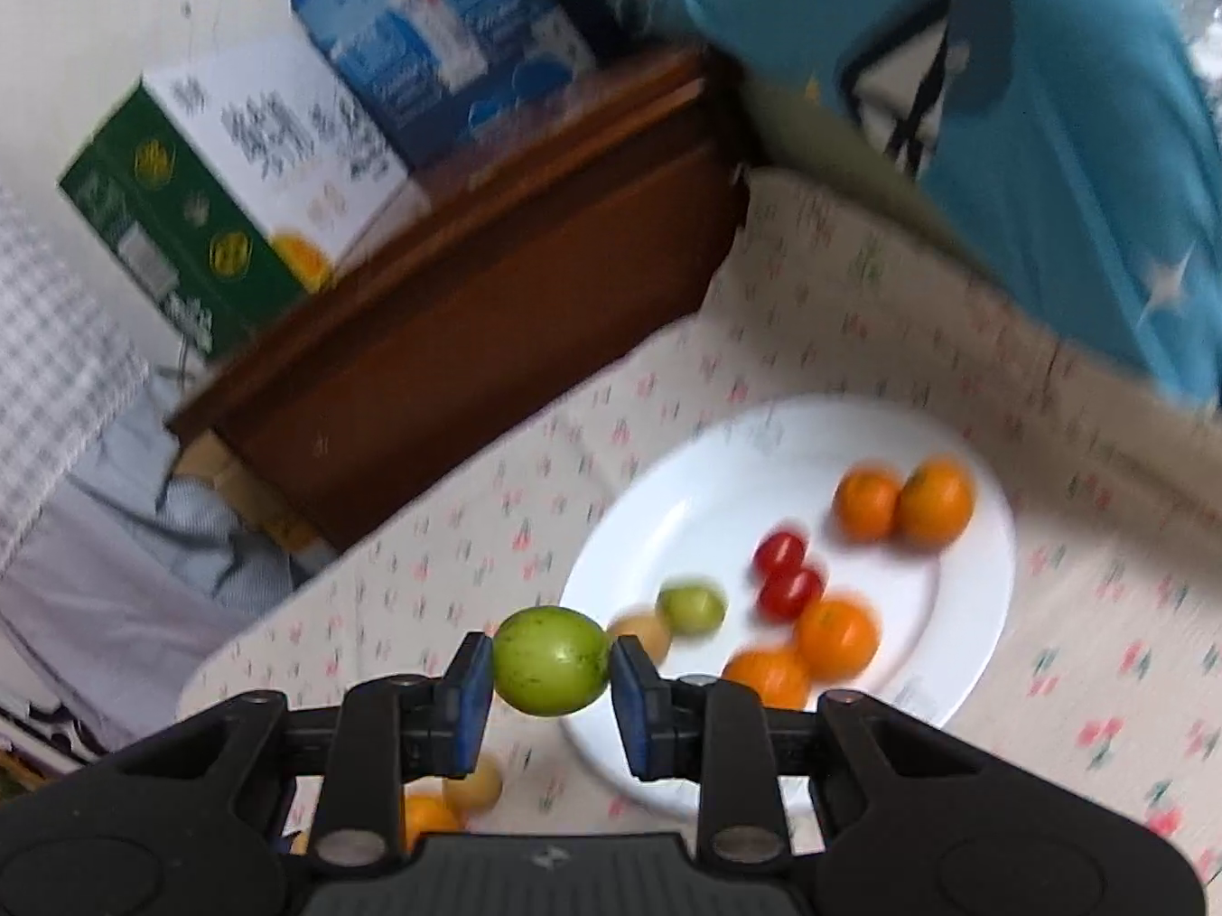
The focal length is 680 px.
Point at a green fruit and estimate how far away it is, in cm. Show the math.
Pixel: (549, 652)
Endpoints: (550, 606), (550, 715)
Apparent size = 715 - 606 = 109 px
Real size: about 2.5 cm
Depth = focal length * real size / apparent size = 680 * 2.5 / 109 = 15.6 cm
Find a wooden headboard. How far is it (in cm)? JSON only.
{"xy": [584, 229], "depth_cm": 42.2}
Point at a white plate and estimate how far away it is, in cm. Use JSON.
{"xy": [704, 506], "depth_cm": 32.9}
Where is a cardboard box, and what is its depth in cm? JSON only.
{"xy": [233, 183], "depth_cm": 37.5}
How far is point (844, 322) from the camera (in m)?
0.324
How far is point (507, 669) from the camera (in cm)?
14.8
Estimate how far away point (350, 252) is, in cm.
46.0
